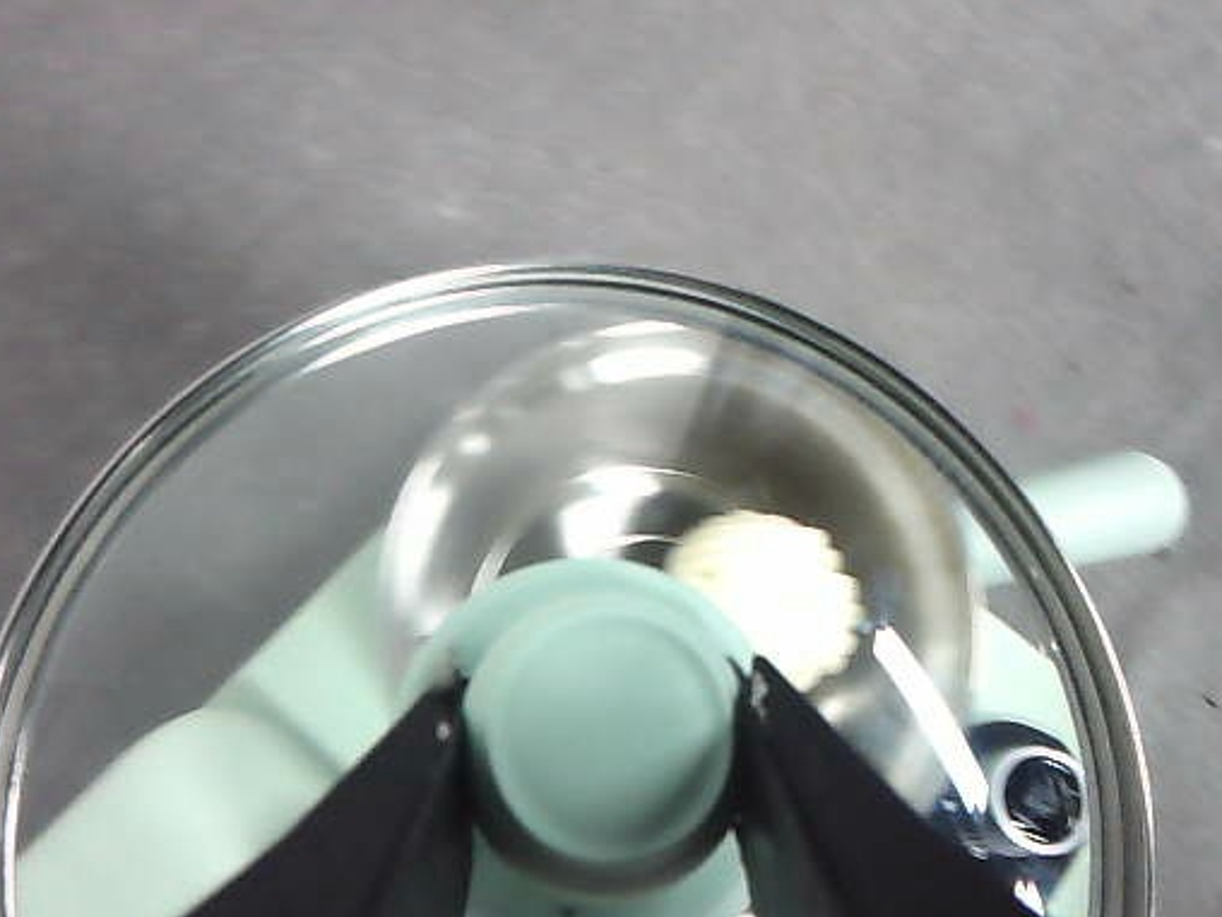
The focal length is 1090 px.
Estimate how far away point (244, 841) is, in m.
0.295
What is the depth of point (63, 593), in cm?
14.7
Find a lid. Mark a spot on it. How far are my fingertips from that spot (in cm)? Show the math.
Where the fingertips would meet: pixel (613, 701), depth ~ 12.3 cm
Lid: pixel (285, 557), depth ~ 42.4 cm
Forward = object depth - fingertip depth = 42.4 - 12.3 = 30.1 cm
Right of the fingertips ~ -12.5 cm
Down from the fingertips ~ 1.6 cm
Total distance = sqrt(forward**2 + right**2 + down**2) = sqrt(30.1**2 + (-12.5)**2 + 1.6**2) = 32.6 cm
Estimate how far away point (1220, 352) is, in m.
0.495
